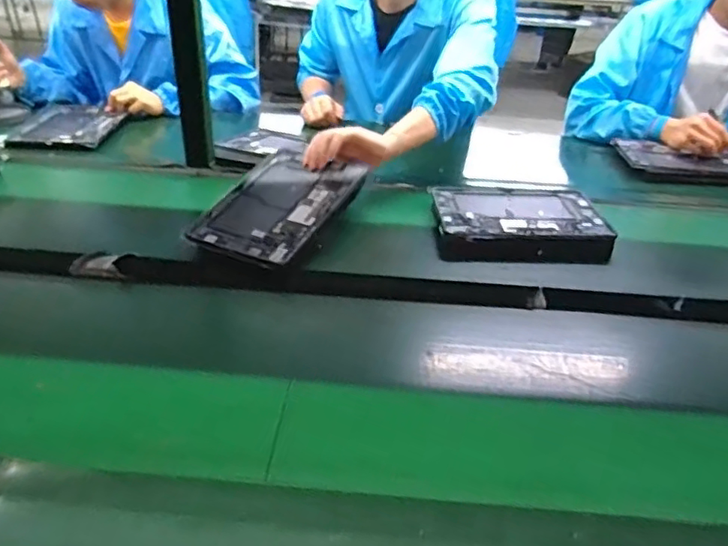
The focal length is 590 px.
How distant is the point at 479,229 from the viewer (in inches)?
33.92

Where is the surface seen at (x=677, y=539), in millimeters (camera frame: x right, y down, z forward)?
(252, 214, 475)

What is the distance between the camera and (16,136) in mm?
1119

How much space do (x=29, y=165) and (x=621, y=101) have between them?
3.880 ft

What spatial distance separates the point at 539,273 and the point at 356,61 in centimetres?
75.6

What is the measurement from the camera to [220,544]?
1.471ft

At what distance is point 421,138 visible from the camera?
98.2 cm

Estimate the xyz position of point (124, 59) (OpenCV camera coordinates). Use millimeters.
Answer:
(-560, -498, 1380)

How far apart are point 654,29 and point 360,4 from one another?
24.74 inches

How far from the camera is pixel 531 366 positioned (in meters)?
0.649

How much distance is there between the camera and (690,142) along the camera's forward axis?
1155 millimetres

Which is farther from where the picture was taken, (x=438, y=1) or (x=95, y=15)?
(x=95, y=15)

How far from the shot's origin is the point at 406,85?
1288 mm

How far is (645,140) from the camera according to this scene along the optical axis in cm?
121.2

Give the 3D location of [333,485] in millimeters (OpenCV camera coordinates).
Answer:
(-27, 186, 517)

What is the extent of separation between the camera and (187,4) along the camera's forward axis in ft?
2.947

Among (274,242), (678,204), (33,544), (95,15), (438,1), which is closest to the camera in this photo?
(33,544)

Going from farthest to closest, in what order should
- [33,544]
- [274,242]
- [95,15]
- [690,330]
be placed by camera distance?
[95,15] > [274,242] > [690,330] > [33,544]

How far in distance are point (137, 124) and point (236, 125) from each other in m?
0.218

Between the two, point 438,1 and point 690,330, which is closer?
point 690,330

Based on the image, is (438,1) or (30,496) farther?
(438,1)

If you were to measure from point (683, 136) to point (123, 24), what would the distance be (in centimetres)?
122.4

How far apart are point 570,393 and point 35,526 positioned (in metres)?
0.497
